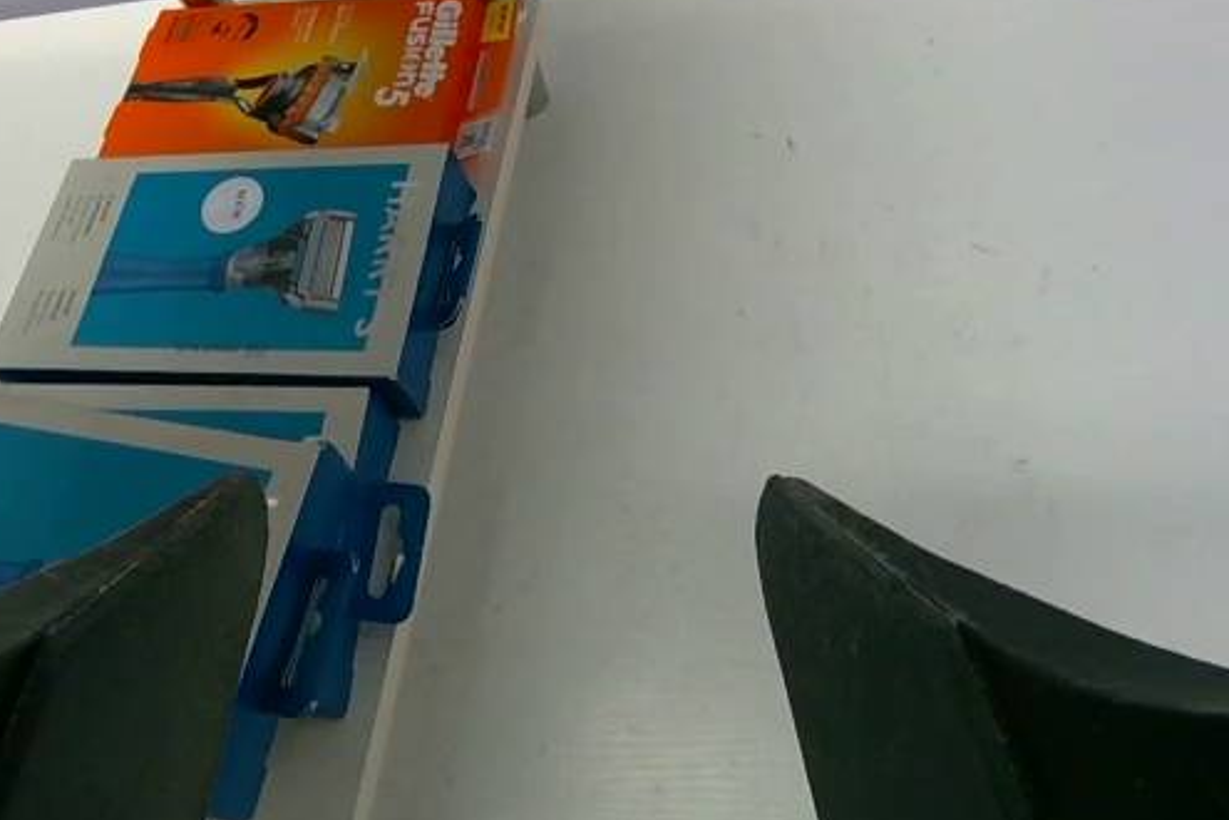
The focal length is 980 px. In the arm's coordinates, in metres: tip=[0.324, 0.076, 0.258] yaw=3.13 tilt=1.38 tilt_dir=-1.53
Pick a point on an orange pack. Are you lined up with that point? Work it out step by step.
Orange pack: at (381, 68)
Spot straight below the gripper: (677, 728)
Error right in the picture: about -0.103 m
Error up in the picture: about 0.280 m
Picture right, in the arm's axes = (cos(yaw), sin(yaw)) = (cos(3.13), sin(3.13)) = (-1.000, 0.012)
Picture up, in the arm's axes = (-sin(yaw), cos(yaw)) = (-0.012, -1.000)
Move = error right * picture right + error up * picture up = -0.103 * (-1.000, 0.012) + 0.280 * (-0.012, -1.000) = (0.100, -0.281) m
Target = tip + move = (0.324, 0.076) + (0.100, -0.281) = (0.424, -0.205) m
Length of the move = sqrt(0.100^2 + (-0.281)^2) = 0.298 m
Lined up (within 0.02 m)? 0.298 >= 0.02, so no
